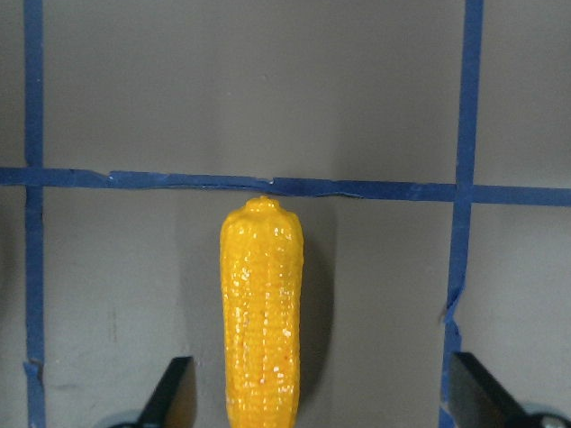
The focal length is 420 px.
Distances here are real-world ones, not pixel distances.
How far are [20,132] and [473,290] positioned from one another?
10.31 inches

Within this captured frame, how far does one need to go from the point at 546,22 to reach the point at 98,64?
9.38 inches

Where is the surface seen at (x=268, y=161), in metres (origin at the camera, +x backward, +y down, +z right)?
(-0.225, -0.028, -0.009)

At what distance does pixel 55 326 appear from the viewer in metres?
0.235

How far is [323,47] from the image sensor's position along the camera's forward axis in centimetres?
21.9

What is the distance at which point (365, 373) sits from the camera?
23.6cm

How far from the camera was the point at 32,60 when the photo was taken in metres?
0.221

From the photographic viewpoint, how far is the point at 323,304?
0.761ft

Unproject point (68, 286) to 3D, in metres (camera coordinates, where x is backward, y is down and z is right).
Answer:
(-0.233, 0.040, -0.120)

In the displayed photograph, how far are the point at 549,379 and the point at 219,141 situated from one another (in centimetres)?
23.0

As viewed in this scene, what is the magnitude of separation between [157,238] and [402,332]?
14.6 cm

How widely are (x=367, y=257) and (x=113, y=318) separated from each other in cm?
14.6

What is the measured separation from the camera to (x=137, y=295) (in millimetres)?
233

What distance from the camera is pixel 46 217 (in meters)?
0.229

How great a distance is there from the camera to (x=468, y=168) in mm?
224

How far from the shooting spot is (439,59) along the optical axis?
219mm

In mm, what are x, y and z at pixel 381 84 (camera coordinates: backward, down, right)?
(-221, -69, 51)

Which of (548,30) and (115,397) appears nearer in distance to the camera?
(548,30)

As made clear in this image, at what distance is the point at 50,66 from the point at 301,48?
133 mm
